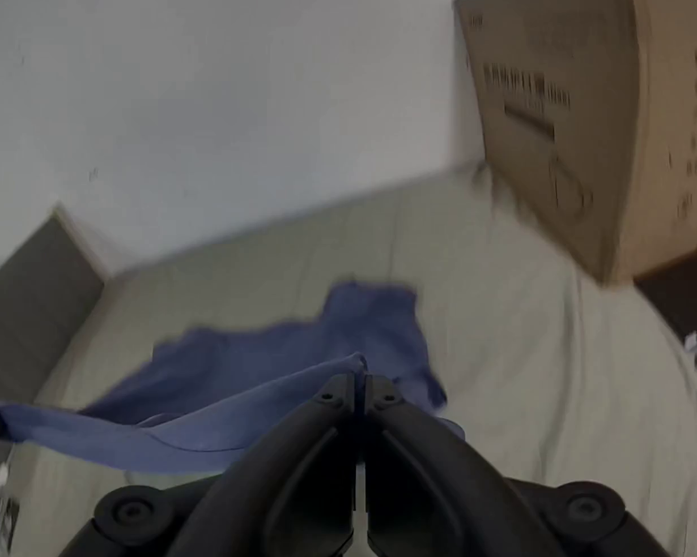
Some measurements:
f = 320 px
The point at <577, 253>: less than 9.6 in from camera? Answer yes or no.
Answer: No.
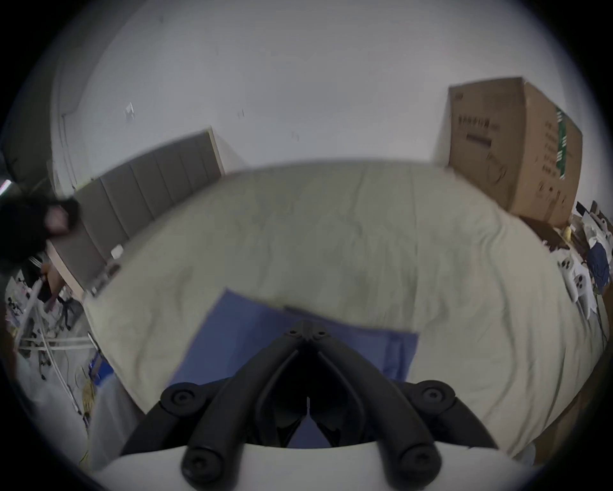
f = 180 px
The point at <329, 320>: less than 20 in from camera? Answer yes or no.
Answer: Yes.
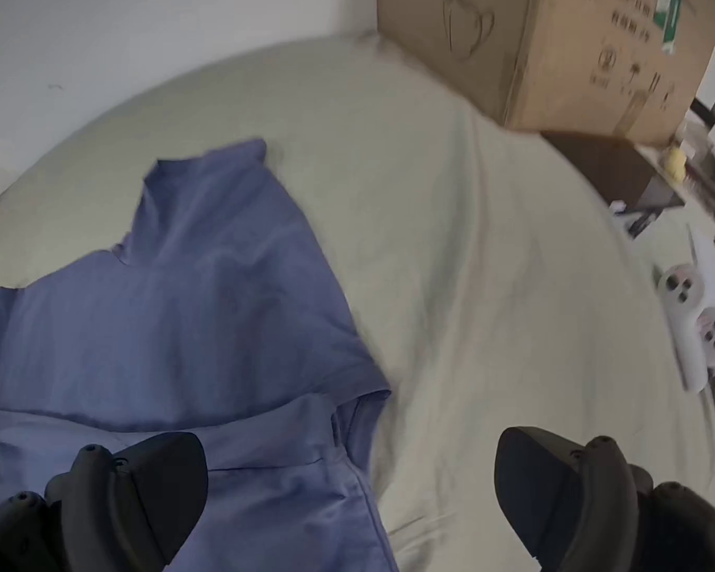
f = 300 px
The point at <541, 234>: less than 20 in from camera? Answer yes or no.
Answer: Yes.
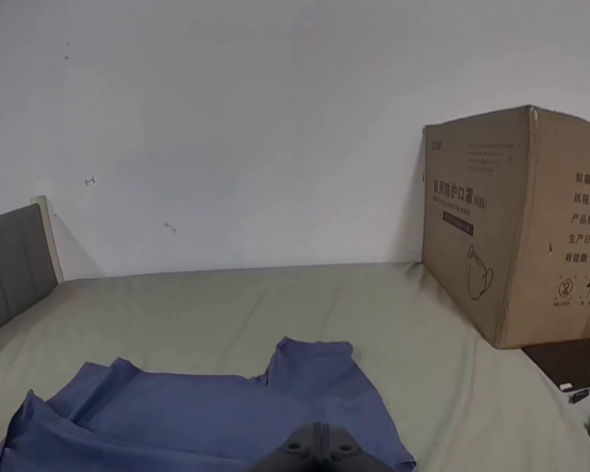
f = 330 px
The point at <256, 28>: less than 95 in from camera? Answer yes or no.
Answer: Yes.
